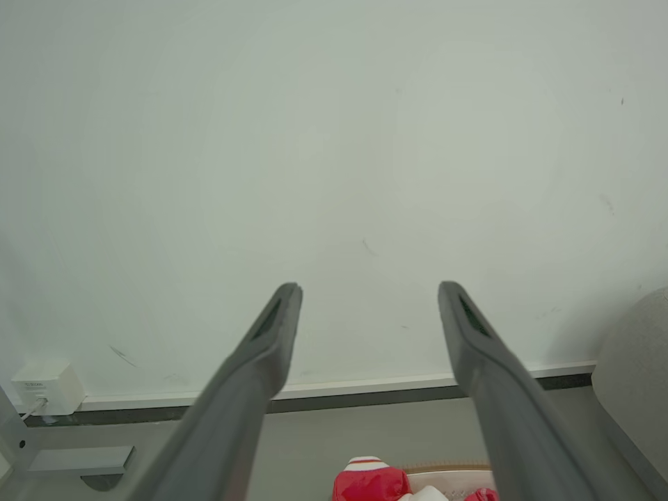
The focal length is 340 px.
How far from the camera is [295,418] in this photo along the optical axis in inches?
27.73

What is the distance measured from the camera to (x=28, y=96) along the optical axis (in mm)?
495

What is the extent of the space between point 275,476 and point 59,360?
46.8 cm

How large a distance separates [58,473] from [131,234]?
1.371ft

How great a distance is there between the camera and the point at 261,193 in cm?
54.6

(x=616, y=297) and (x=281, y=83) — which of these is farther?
(x=616, y=297)

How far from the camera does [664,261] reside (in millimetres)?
599

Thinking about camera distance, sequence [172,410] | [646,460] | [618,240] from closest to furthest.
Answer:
[646,460], [618,240], [172,410]

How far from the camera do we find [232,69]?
1.585 feet

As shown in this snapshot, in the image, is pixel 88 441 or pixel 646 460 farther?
pixel 88 441

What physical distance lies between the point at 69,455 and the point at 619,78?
108.0 centimetres

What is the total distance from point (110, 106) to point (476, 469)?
71.8cm

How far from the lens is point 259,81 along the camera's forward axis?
488 mm

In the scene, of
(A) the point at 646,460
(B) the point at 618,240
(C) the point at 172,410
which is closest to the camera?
(A) the point at 646,460

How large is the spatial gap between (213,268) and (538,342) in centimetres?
65.8

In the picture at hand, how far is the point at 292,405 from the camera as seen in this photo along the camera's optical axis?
714 millimetres

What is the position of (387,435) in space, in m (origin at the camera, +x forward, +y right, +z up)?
(0.650, 0.107, -0.368)

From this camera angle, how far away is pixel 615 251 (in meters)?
0.59

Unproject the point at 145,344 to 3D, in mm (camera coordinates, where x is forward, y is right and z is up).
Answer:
(652, -352, -178)

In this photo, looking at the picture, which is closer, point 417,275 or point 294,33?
point 294,33

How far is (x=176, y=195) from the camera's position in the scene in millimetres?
548

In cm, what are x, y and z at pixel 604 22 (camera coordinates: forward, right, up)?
(45.2, 38.7, 33.0)

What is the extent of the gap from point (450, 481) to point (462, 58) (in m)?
0.59
